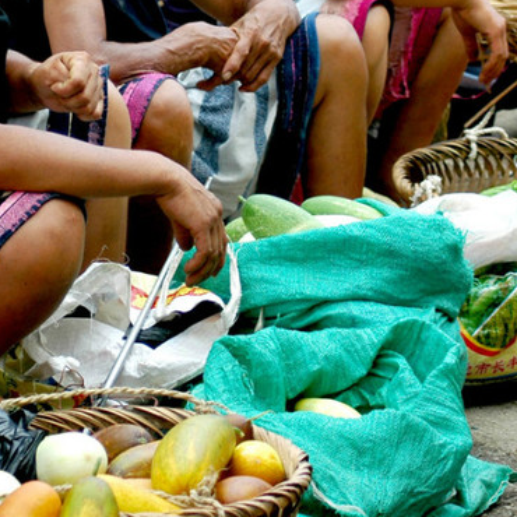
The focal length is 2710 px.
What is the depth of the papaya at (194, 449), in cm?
433.2
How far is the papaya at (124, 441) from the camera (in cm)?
469.1
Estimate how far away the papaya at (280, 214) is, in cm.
637.9
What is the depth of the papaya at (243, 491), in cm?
425.4
